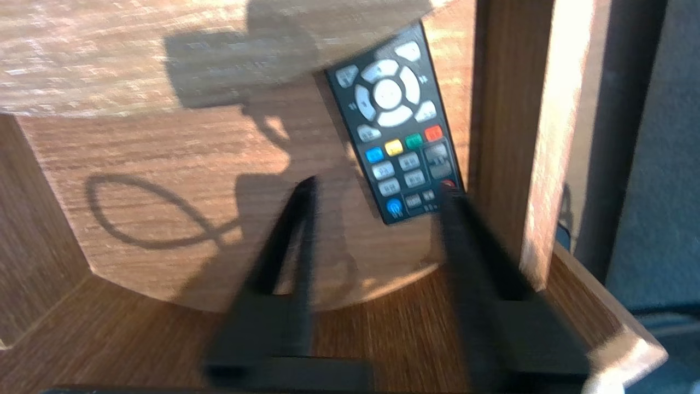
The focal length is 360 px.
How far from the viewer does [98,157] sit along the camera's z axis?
20.2cm

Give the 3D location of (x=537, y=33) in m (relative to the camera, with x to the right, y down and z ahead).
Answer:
(0.070, -0.063, 0.133)

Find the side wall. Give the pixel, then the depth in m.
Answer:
(502, 137), 0.170 m

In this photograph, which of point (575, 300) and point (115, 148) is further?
point (115, 148)

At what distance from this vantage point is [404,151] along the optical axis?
0.604ft

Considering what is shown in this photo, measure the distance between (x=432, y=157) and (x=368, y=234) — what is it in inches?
2.50

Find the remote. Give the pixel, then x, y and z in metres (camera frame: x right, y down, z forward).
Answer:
(396, 126), at (0.023, -0.038, 0.179)

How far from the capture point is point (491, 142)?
0.597ft

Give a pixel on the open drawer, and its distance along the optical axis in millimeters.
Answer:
[136, 164], 204 millimeters

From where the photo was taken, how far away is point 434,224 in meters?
0.217

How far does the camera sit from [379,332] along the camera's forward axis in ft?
0.683

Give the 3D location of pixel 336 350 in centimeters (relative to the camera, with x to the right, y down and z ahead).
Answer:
(-0.9, 8.9, 21.1)

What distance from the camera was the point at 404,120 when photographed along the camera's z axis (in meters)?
0.178

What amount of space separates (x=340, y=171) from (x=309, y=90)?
0.156ft

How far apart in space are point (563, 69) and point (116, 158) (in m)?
0.227

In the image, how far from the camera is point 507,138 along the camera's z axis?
166 mm

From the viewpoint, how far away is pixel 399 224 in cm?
21.6

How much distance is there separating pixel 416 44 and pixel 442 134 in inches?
1.79

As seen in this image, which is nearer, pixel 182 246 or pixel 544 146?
pixel 544 146
